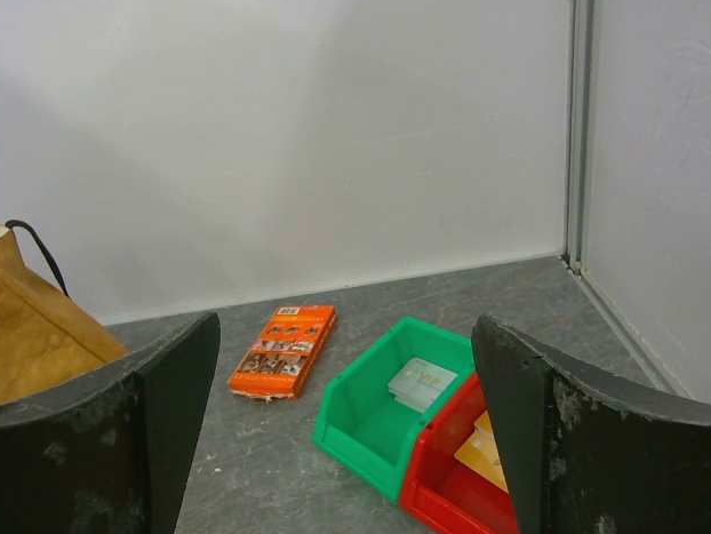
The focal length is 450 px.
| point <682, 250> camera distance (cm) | 48.1 |
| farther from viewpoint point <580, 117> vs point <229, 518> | point <580, 117> |
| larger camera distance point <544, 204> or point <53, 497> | point <544, 204> |
